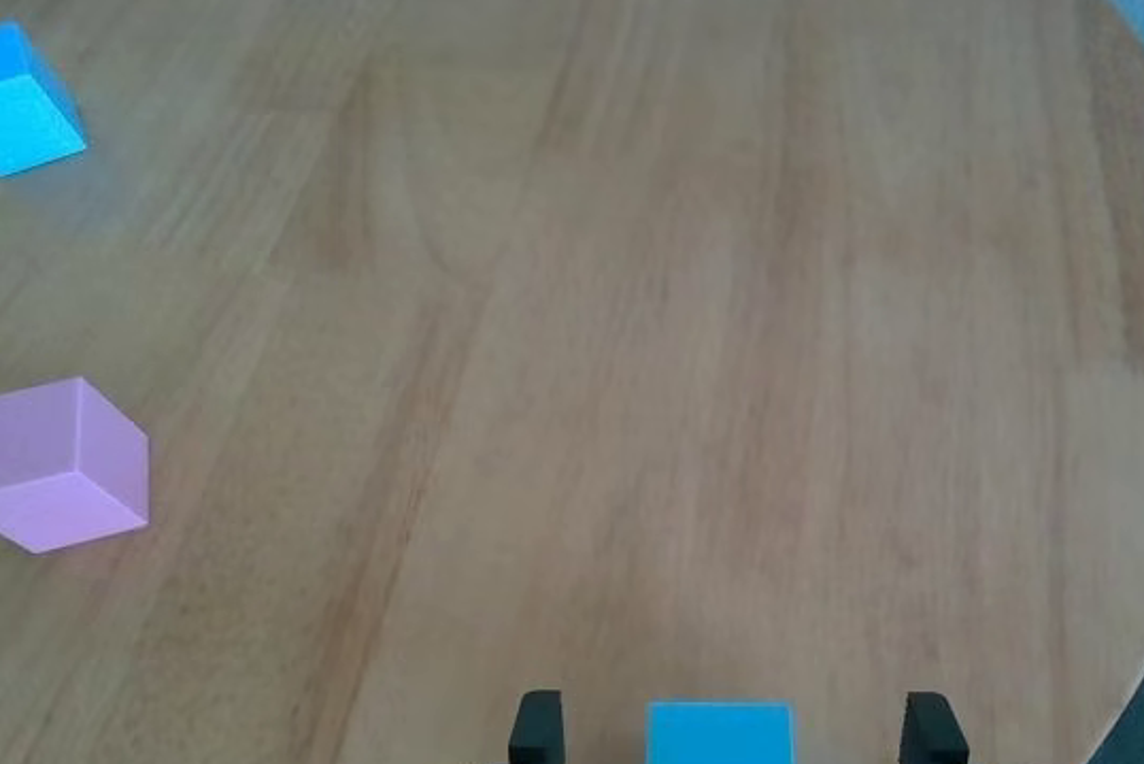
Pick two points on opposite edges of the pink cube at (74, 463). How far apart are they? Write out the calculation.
Actual span ≈ 4.4 cm
Opposite edges: (74, 379), (74, 543)
Apparent span = 543 - 379 = 164 px
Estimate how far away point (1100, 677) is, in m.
0.205
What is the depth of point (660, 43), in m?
0.320
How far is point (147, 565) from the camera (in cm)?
22.3
